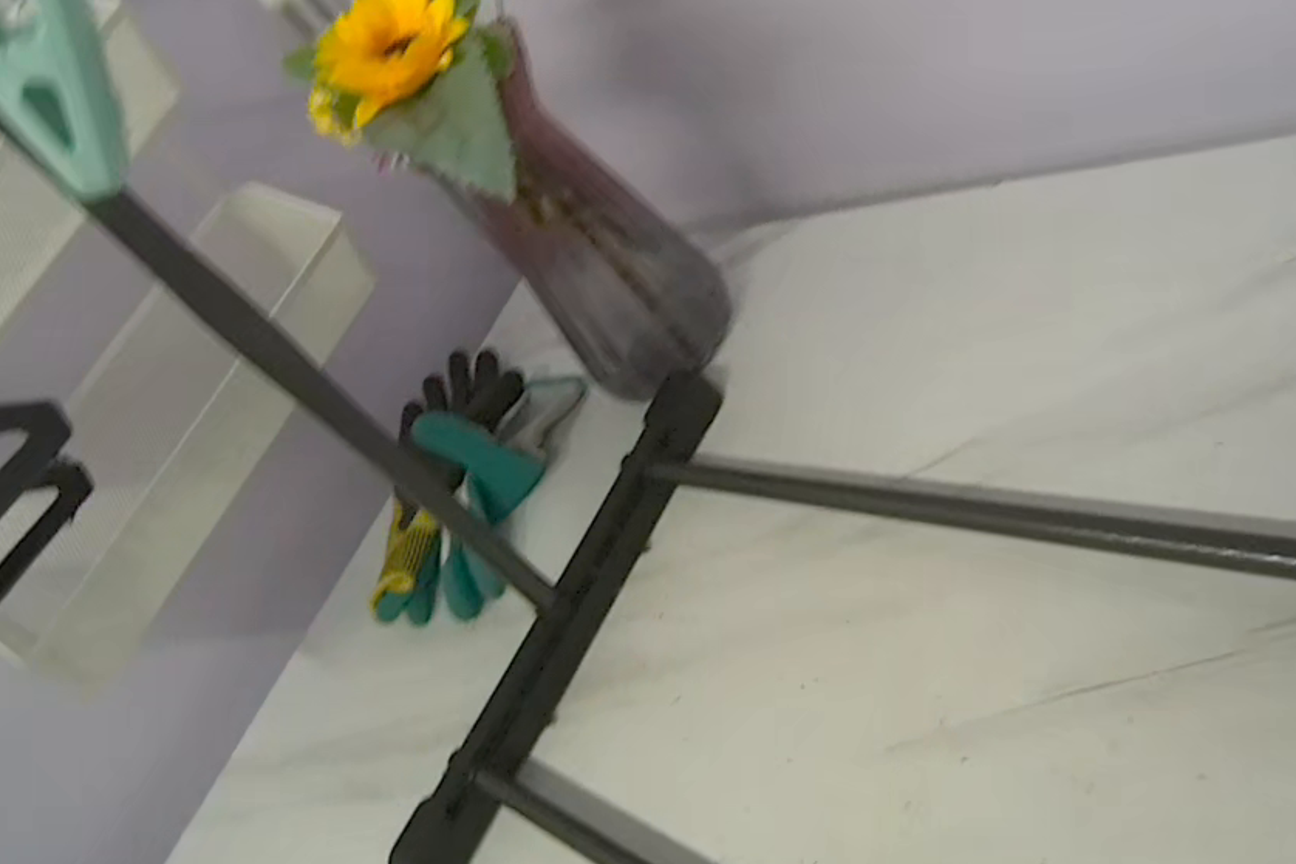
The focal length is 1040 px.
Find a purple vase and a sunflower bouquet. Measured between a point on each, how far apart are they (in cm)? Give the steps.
Purple vase: pixel (633, 294), depth ≈ 62.3 cm
Sunflower bouquet: pixel (407, 62), depth ≈ 49.2 cm
Difference across the image ≈ 14.1 cm
Depth difference = 62.3 − 49.2 = 13.1 cm
Straight-line distance = √(difference across the image² + depth difference²) = √(14.1² + 13.1²) = 19.2 cm
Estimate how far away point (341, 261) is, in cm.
69.1
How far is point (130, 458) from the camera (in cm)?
73.0
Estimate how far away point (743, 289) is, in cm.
67.3
